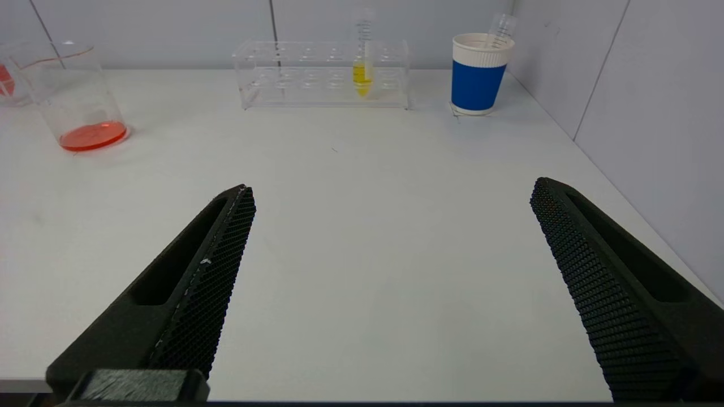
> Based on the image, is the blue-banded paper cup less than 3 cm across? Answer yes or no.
no
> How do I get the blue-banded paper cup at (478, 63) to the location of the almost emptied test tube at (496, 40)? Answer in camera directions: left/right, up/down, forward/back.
3.4 cm to the right, 4.3 cm up and 3.3 cm forward
